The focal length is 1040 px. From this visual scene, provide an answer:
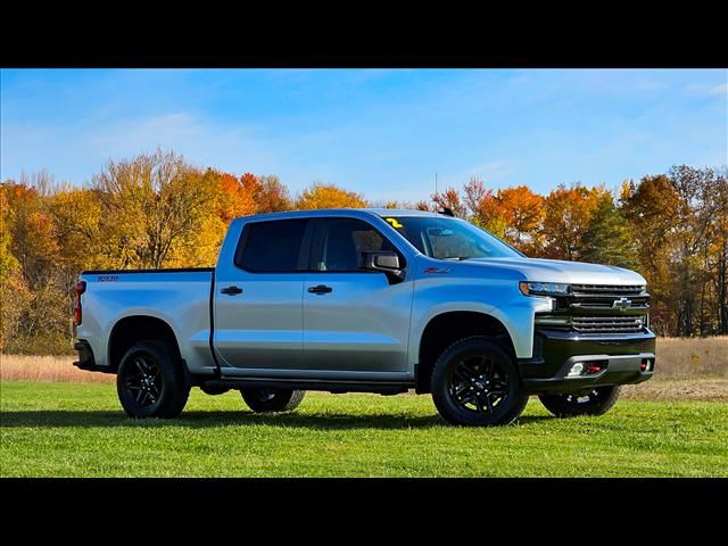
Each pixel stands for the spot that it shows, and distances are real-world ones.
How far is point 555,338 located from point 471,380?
93cm

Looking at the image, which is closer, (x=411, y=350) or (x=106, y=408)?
(x=411, y=350)

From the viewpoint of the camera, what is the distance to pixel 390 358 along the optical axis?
10.6 metres

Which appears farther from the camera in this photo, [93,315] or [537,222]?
[537,222]

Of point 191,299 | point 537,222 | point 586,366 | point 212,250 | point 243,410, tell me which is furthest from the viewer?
point 537,222

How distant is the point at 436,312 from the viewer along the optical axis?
10305 millimetres

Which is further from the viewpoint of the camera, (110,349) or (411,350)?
(110,349)

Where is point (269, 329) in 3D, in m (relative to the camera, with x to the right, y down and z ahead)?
(-1.04, 0.62, 11.34)

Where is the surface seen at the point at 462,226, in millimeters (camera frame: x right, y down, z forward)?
(1102, -516, 11602)

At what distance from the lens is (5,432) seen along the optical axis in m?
11.7

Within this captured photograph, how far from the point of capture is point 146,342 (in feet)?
40.8

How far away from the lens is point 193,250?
50250 mm

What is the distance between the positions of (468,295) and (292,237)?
7.68ft

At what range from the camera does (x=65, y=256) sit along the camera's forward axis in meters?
52.2

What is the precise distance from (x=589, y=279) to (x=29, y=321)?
48.4 m

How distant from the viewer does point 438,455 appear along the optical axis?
8508 mm

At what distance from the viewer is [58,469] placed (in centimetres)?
850

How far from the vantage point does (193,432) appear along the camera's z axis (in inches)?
422

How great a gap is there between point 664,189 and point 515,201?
8.38 meters

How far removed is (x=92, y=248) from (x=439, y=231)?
4228 cm

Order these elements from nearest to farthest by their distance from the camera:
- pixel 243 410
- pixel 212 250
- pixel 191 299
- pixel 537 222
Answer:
pixel 191 299 → pixel 243 410 → pixel 212 250 → pixel 537 222

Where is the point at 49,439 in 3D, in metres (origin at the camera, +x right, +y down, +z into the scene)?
(-3.27, 1.73, 10.77)

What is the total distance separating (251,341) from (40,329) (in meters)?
45.2
